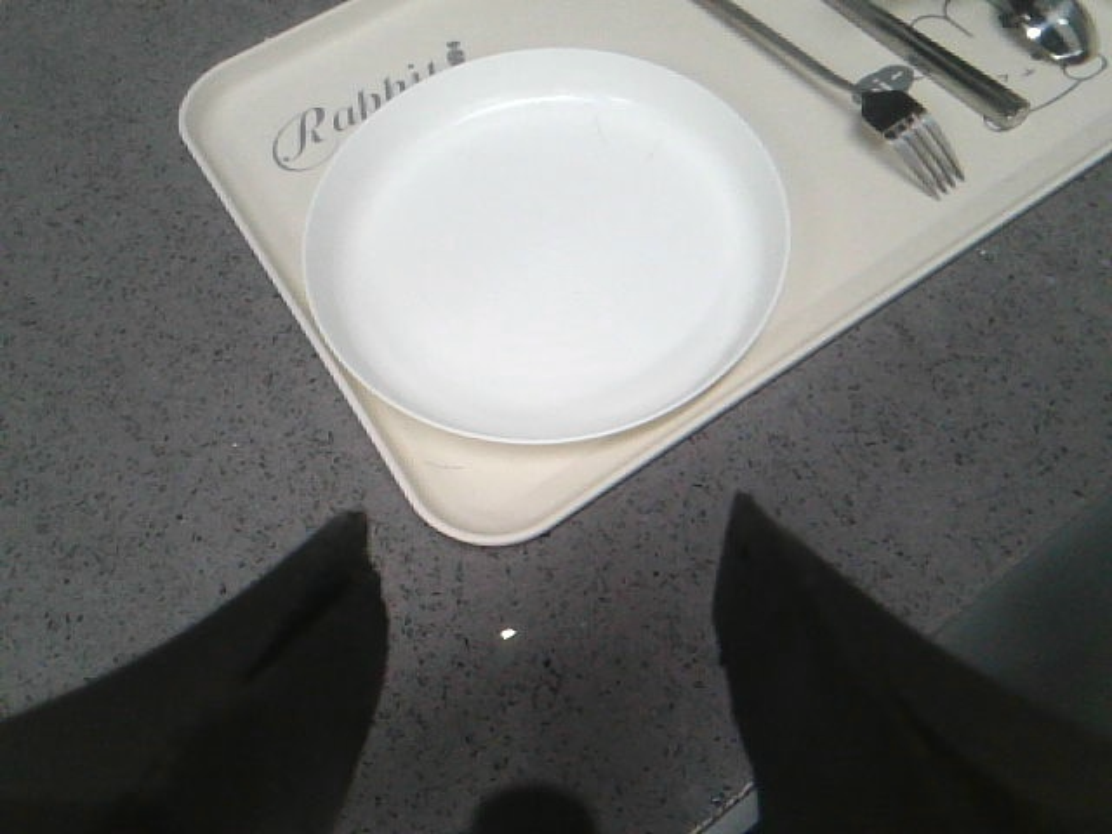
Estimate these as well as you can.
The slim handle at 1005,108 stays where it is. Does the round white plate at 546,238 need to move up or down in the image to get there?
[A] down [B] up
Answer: [B] up
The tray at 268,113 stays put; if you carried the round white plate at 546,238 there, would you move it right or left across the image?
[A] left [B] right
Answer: [A] left
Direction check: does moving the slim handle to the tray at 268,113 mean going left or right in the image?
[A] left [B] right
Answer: [A] left
